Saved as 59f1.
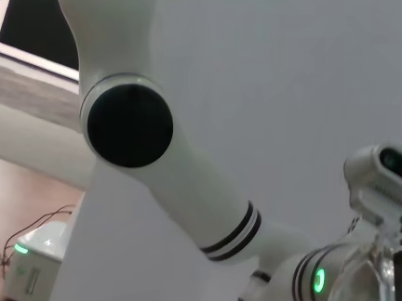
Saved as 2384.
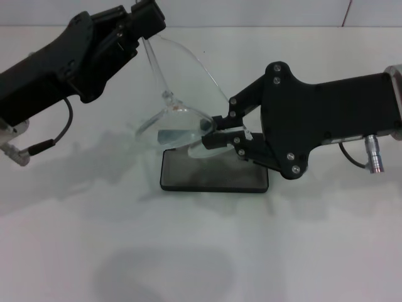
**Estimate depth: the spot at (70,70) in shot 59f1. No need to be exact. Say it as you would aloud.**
Four hundred six centimetres

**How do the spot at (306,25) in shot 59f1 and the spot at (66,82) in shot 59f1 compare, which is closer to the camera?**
The spot at (306,25) in shot 59f1

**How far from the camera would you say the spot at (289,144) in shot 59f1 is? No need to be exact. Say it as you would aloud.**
Seventy centimetres

